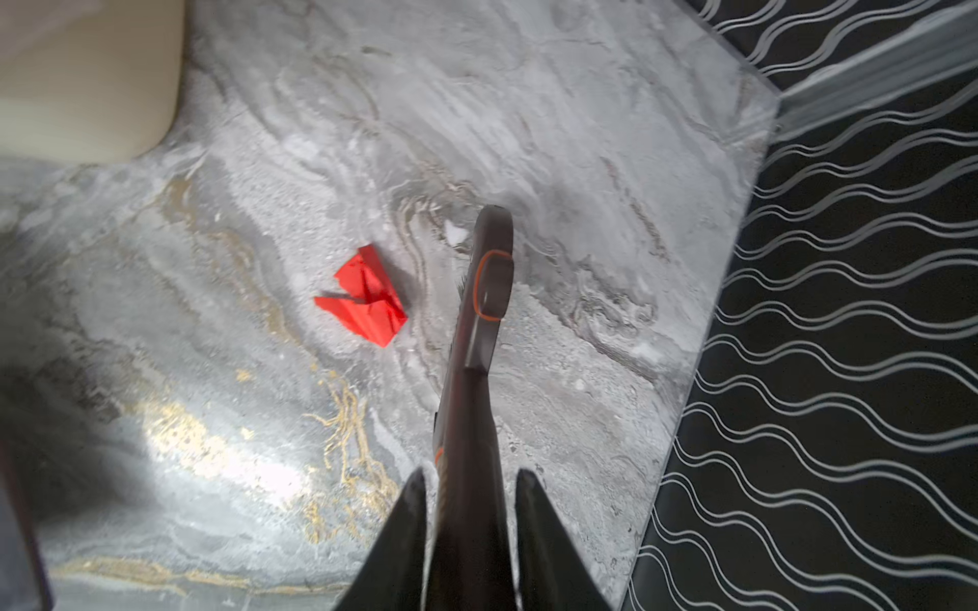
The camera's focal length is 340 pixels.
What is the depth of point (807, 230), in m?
0.377
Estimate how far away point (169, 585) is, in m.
0.236
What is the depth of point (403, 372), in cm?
27.9
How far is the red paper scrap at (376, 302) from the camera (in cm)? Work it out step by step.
Real span ≈ 6.3 cm
Edge pixels: (339, 270), (402, 325)
Span in the image = √((402 - 339)² + (325 - 270)²) = 84 px
Depth = focal length · real span / span in the image = 340 · 6.3 / 84 = 25.5 cm
